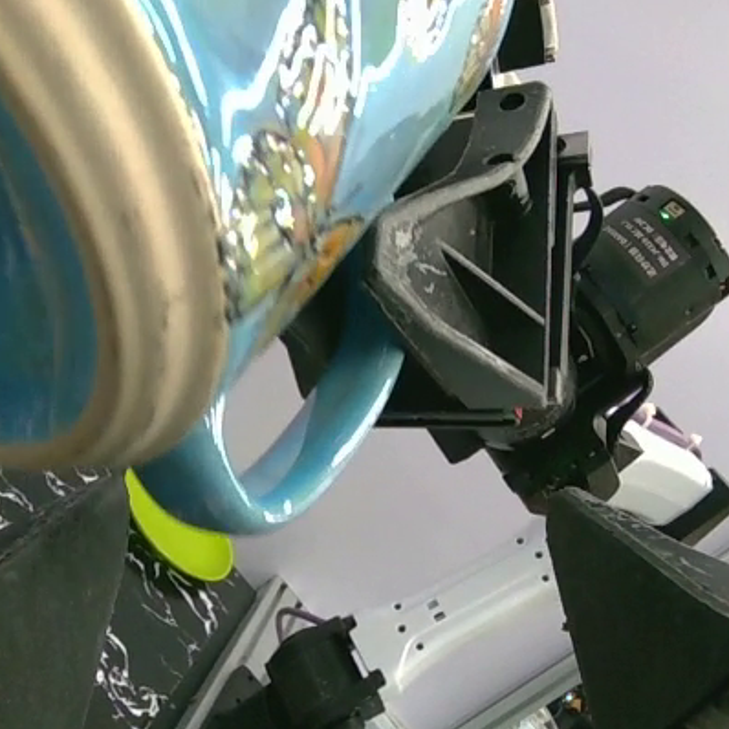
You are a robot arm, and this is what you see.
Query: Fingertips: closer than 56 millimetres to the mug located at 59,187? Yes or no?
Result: No.
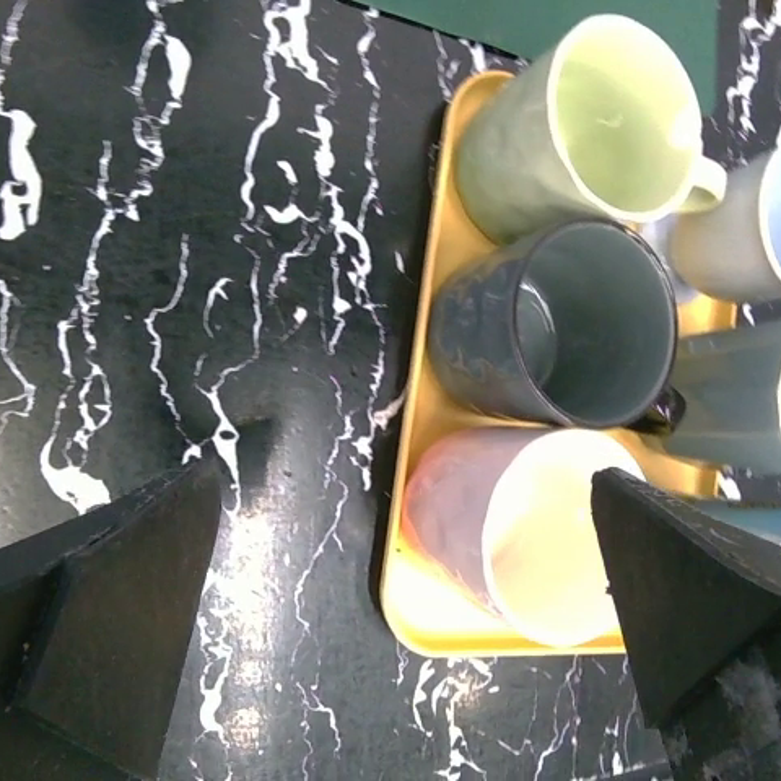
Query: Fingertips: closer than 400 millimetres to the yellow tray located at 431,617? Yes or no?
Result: Yes.
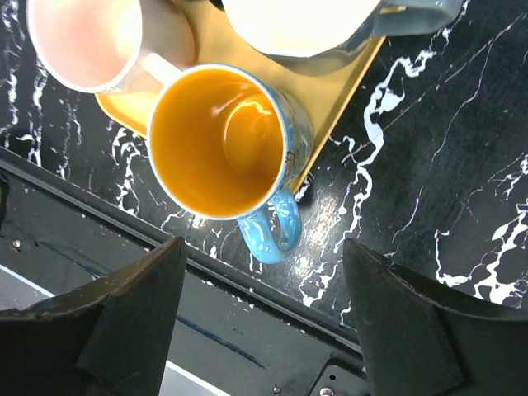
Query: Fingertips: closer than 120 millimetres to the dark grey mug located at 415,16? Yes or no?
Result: No.
